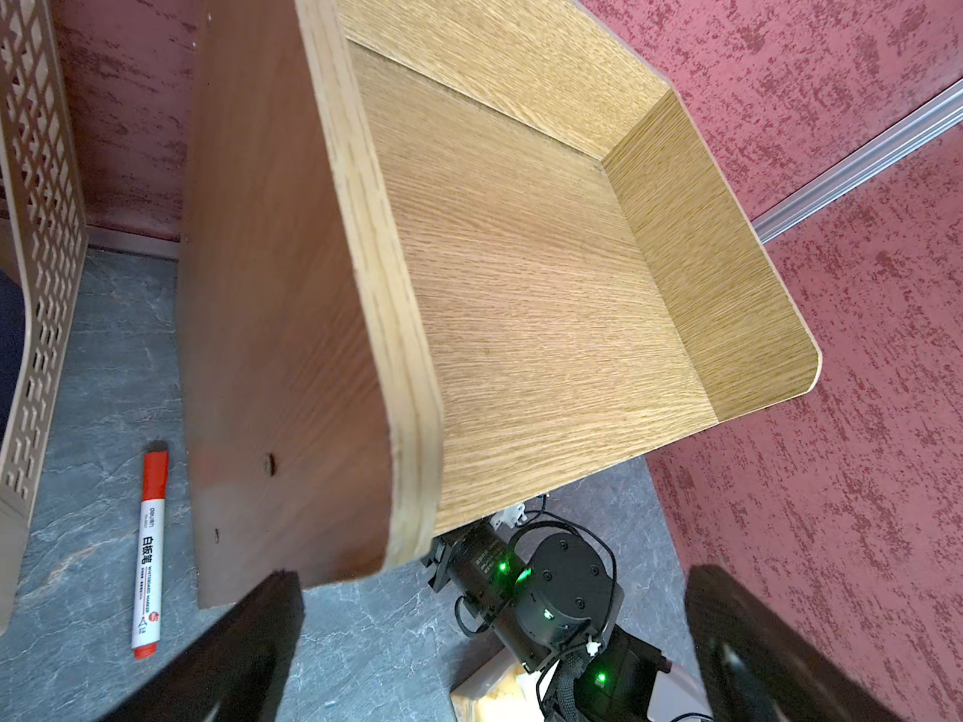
axial distance tip to the red marker	14.6 centimeters
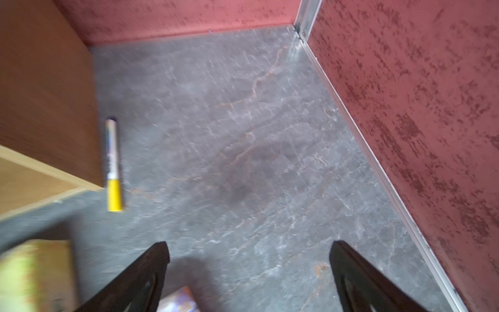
axial distance tip to the yellow highlighter	13.2 centimeters
